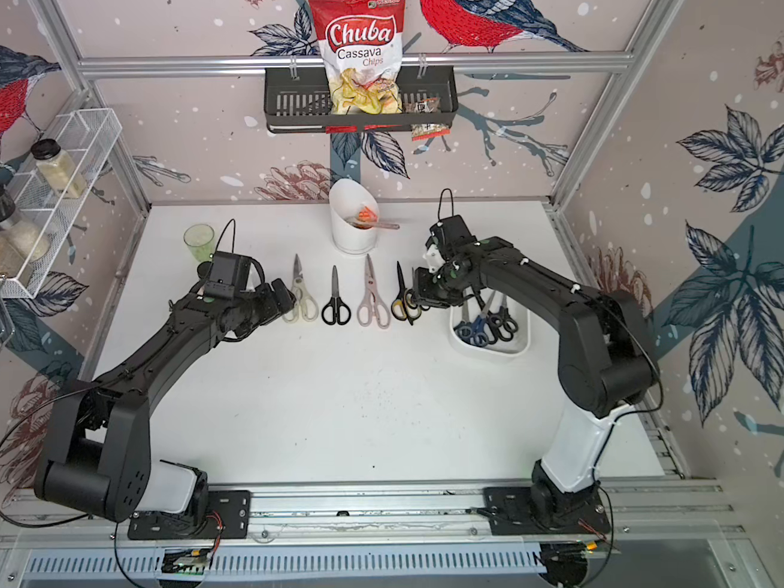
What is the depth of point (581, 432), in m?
0.567
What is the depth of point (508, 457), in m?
0.816
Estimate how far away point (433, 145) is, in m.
1.164
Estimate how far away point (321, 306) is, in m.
1.017
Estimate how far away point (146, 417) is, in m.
0.445
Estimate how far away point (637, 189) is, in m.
0.956
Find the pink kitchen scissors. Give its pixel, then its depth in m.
(374, 312), 1.003 m
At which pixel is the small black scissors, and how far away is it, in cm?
(337, 312), 100.2 cm
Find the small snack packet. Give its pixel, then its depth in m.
(421, 132), 0.910 m
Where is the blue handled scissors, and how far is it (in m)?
(473, 332), 0.948 m
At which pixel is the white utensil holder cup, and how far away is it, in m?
(354, 214), 1.111 m
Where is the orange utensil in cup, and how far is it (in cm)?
(366, 219), 108.6 cm
